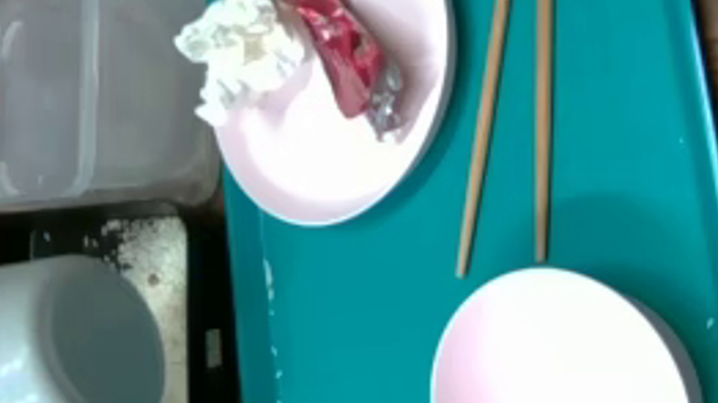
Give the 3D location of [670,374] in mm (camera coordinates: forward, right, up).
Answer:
(335, 118, -65)

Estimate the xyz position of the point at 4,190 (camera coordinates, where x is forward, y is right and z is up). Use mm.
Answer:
(755, -296, 10)

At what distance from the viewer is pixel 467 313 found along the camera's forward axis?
393 millimetres

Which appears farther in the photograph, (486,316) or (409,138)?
(409,138)

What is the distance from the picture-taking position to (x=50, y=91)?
0.712m

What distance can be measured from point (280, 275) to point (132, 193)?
0.115 meters

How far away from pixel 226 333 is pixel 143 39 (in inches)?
7.28

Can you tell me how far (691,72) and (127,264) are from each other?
0.395 meters

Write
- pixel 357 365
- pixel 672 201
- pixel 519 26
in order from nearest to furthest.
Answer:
pixel 672 201
pixel 519 26
pixel 357 365

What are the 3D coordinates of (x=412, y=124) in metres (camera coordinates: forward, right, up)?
(0.460, 0.028, 0.040)

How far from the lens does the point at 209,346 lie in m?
0.546

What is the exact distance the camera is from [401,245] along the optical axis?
18.74 inches

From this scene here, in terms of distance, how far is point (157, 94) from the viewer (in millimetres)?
546

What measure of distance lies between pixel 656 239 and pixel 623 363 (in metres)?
0.055

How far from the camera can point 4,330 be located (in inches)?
16.55

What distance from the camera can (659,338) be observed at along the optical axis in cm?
33.6

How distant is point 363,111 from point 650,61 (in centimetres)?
14.6

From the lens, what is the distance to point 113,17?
515 mm

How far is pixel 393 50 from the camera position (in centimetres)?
47.3

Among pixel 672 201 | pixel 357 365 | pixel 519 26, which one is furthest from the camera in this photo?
pixel 357 365

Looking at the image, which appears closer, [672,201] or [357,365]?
[672,201]

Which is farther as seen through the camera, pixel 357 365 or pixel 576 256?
pixel 357 365

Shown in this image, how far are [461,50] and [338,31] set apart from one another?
6.9cm
